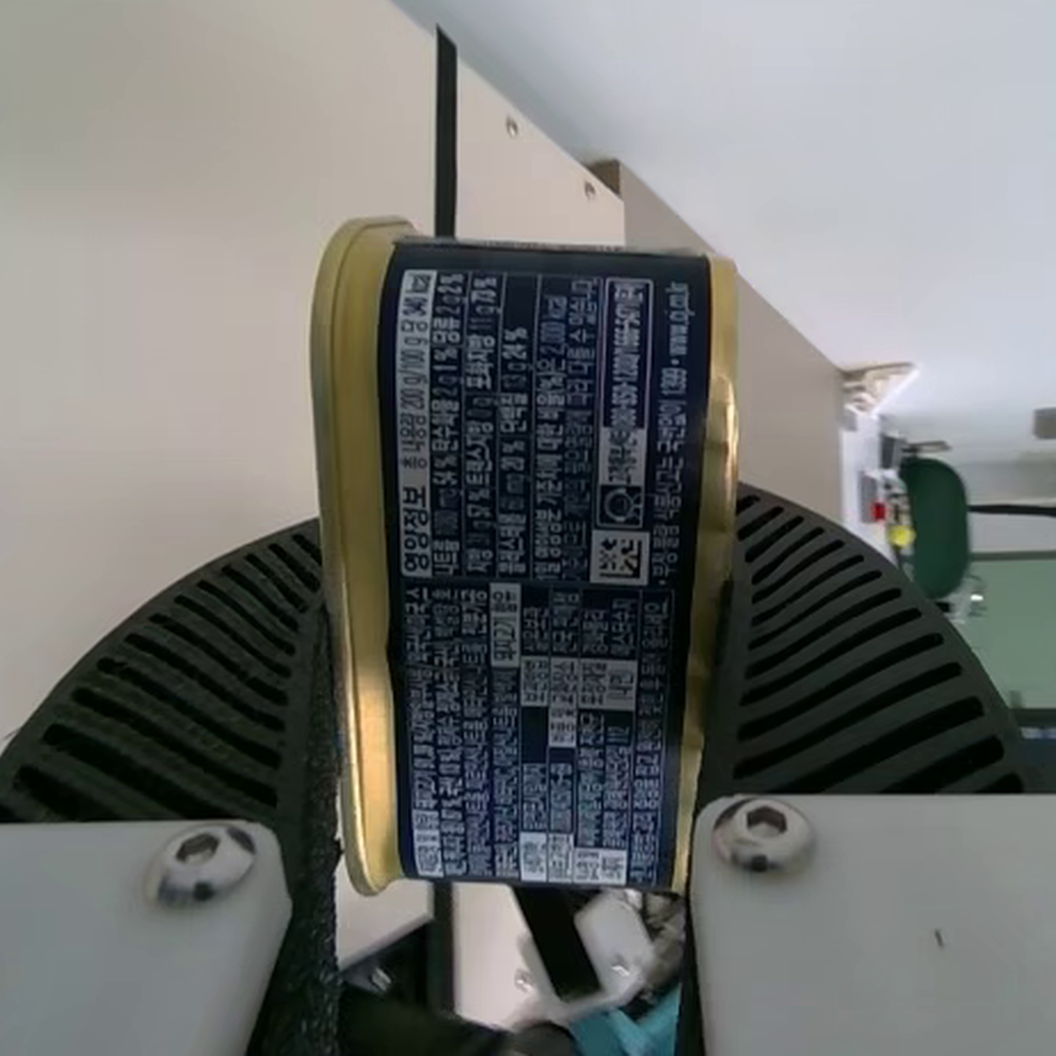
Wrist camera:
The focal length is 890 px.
Suppose someone stood far beyond both objects, looking straight back toward the camera. Which would be farther from them, the black strip near (446, 120) or the can near (526, 417)? Answer in JSON.
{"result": "the can"}
If the photo were a map with north at the top, would the can near (526, 417) be south of the black strip near (446, 120)? Answer in JSON.
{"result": "yes"}
